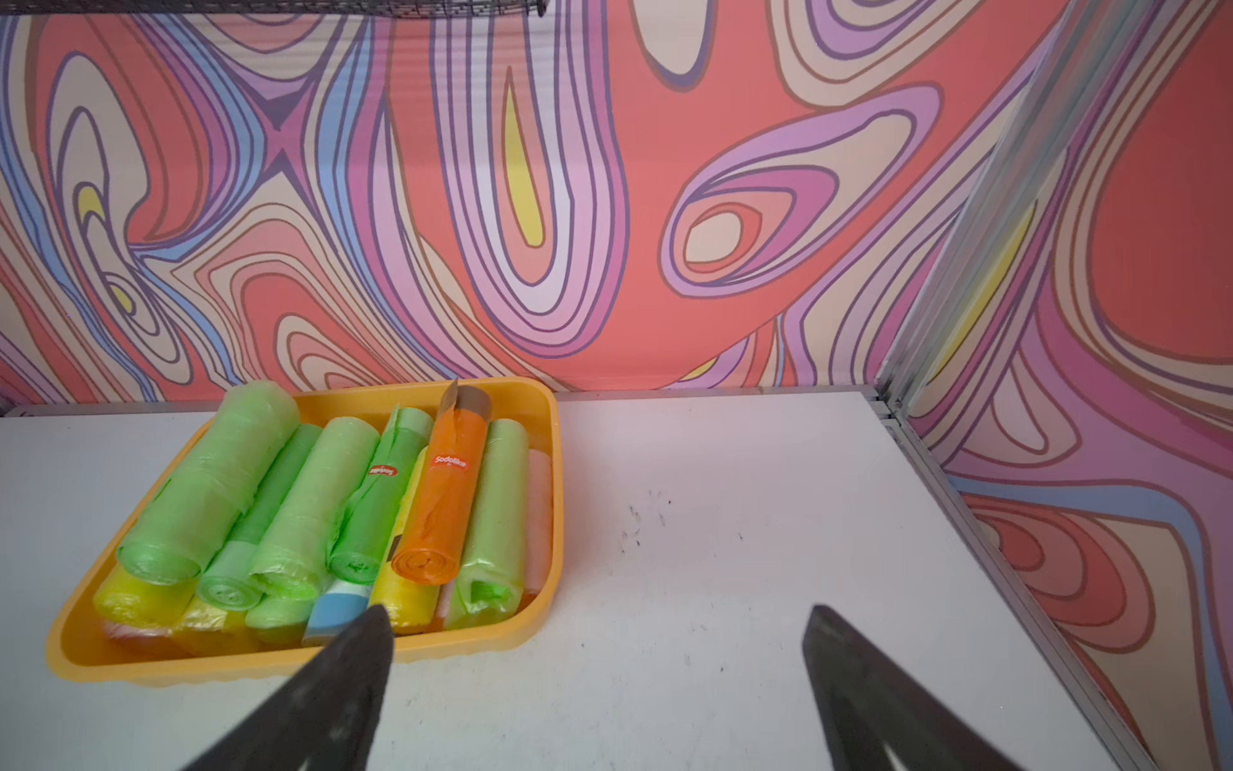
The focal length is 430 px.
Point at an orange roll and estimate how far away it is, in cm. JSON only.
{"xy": [426, 560], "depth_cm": 28.8}
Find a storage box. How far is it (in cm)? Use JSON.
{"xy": [83, 656], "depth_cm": 29.6}
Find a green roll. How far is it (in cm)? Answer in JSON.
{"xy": [173, 541], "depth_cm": 28.8}
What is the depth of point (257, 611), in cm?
32.5
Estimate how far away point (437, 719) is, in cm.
31.3
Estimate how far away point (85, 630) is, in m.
0.30
